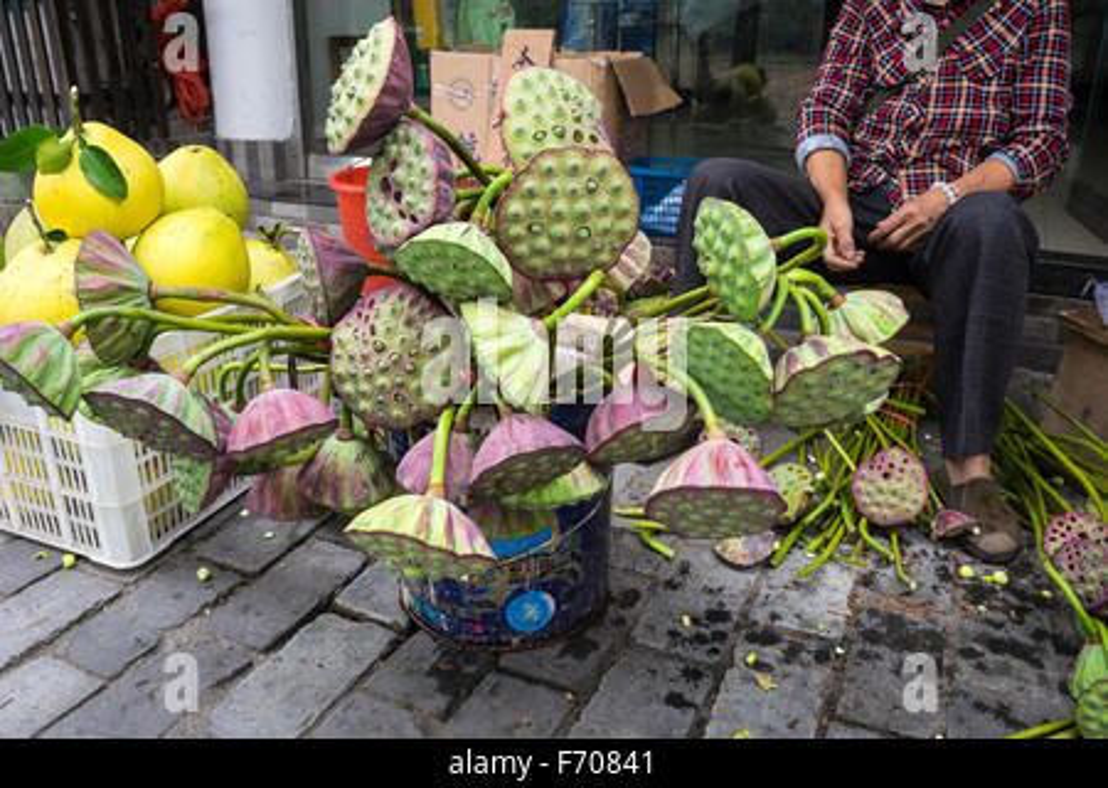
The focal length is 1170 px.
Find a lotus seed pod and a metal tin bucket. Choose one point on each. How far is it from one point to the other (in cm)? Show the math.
Lotus seed pod: pixel (424, 538), depth ≈ 103.1 cm
Metal tin bucket: pixel (525, 579), depth ≈ 140.8 cm
Offset across the image ≈ 12.5 cm
Depth offset = 140.8 - 103.1 = 37.7 cm
Total distance = sqrt(offset across the image^2 + depth offset^2) = sqrt(12.5^2 + 37.7^2) = 39.7 cm
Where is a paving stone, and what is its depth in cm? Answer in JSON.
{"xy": [151, 693], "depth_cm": 141.3}
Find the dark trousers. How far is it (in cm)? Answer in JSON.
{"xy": [939, 269], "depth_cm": 174.2}
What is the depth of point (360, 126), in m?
1.116
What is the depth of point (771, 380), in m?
1.084
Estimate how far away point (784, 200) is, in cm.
192.5
